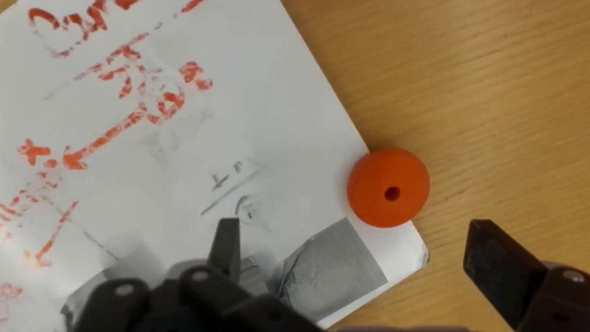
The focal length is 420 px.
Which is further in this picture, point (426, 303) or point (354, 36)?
point (426, 303)

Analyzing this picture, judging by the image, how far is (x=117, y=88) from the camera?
0.168 metres

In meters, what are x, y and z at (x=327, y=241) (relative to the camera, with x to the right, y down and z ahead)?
(0.016, 0.038, 0.211)

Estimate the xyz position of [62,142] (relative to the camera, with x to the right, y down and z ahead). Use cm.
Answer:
(-9.6, -1.0, 17.0)

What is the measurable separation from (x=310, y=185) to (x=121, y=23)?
4.14 inches

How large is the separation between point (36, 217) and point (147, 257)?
0.051 metres

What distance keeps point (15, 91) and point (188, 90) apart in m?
0.066

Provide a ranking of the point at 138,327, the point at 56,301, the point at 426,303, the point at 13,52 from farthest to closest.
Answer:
the point at 426,303, the point at 56,301, the point at 13,52, the point at 138,327

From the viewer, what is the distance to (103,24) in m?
0.160

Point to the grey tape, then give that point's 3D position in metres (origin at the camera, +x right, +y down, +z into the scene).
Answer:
(333, 268), at (0.020, 0.053, 0.217)

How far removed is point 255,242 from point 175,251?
38 millimetres

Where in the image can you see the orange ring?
[378, 180]

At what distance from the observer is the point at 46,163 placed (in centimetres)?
17.2

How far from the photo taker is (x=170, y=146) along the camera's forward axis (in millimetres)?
180

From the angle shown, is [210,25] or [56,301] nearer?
[210,25]

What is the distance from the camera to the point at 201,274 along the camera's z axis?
0.369ft

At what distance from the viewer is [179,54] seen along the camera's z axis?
0.169 metres

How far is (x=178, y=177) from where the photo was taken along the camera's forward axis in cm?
18.5

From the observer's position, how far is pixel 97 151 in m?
0.174
